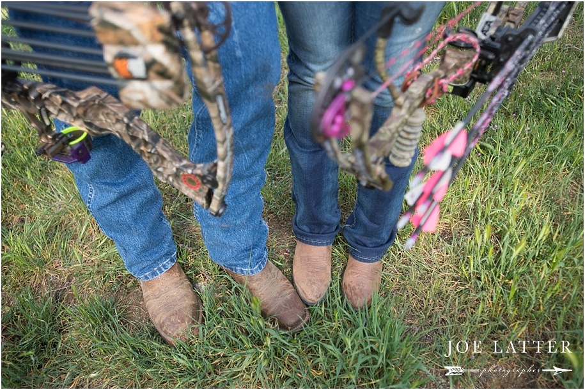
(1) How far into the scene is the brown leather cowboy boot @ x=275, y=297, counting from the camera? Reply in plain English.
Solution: The camera is 1.30 meters from the brown leather cowboy boot @ x=275, y=297.
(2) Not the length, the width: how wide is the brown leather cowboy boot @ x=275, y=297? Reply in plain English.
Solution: Around 0.09 meters, I'd say.
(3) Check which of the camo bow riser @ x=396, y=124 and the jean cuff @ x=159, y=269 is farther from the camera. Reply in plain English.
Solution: The jean cuff is further away.
